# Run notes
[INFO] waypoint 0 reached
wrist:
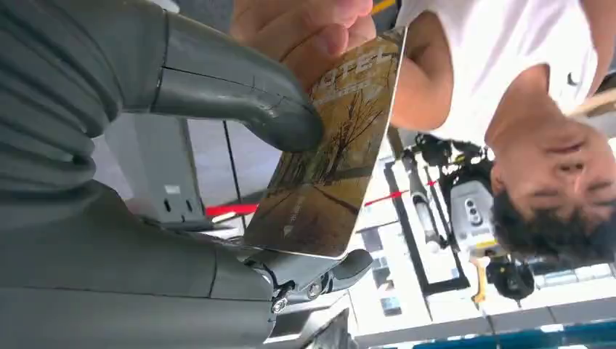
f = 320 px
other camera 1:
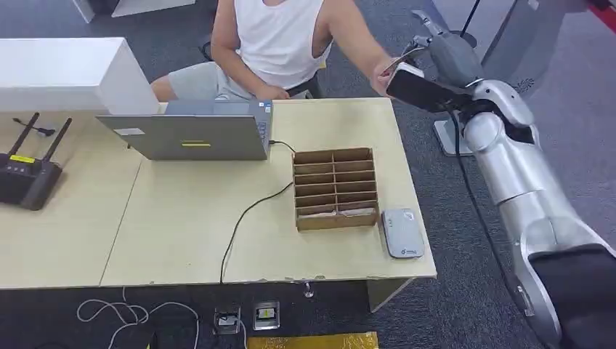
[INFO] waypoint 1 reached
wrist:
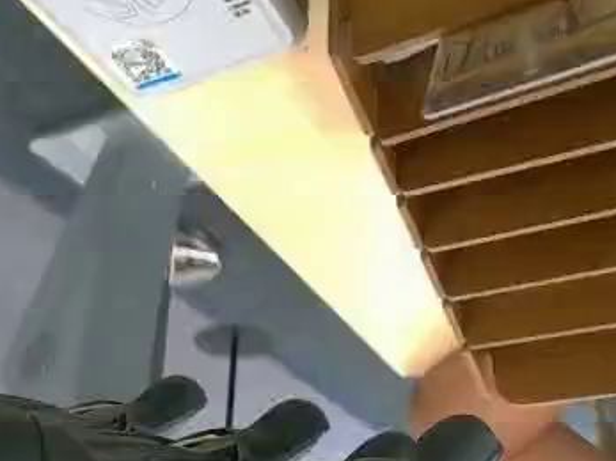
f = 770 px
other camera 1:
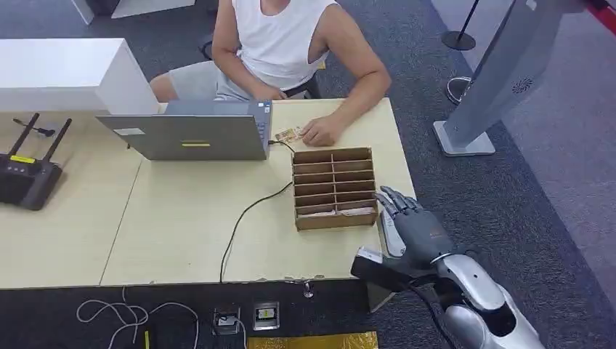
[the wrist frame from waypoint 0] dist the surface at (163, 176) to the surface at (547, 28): 1143 millimeters
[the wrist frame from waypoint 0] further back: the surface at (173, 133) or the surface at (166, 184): the surface at (173, 133)
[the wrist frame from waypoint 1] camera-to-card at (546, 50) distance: 191 millimeters
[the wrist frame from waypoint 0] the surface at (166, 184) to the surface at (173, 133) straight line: 271 millimeters
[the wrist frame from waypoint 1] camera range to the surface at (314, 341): 2832 millimeters
